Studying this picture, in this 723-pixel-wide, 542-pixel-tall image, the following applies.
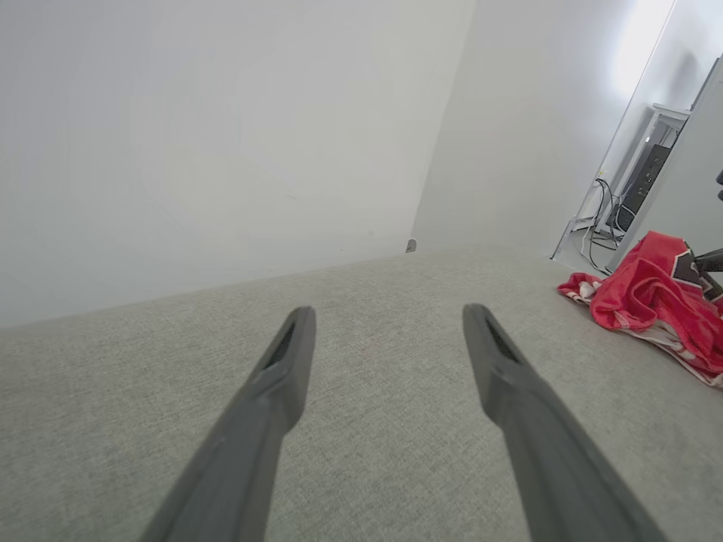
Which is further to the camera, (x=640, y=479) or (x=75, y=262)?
(x=75, y=262)

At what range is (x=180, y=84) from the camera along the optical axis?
0.341m

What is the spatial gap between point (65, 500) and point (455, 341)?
0.710 feet

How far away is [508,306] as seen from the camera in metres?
0.330

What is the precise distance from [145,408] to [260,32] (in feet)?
1.149

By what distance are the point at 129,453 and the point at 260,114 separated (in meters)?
0.347

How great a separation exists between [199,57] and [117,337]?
263 millimetres

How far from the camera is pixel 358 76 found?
1.506 ft

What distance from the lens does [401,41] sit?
1.554ft

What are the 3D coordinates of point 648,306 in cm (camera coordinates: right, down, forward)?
(27.3, 3.5, 32.8)

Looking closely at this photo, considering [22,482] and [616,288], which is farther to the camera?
[616,288]

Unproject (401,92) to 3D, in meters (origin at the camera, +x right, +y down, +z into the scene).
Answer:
(0.056, -0.258, 0.519)

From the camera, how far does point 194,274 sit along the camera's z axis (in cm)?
43.8

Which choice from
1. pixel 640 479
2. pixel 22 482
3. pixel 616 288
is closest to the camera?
pixel 22 482

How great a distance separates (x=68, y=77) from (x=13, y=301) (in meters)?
0.198

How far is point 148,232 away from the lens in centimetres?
38.4

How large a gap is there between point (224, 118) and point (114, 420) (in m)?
0.306

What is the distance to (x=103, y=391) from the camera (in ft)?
0.607

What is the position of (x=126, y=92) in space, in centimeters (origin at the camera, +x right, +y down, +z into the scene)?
(-20.0, -15.2, 31.8)

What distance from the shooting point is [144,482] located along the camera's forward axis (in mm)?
150

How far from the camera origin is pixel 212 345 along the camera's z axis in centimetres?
22.3

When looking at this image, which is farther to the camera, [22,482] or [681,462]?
[681,462]

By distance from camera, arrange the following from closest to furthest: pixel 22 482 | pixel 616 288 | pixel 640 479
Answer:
pixel 22 482
pixel 640 479
pixel 616 288
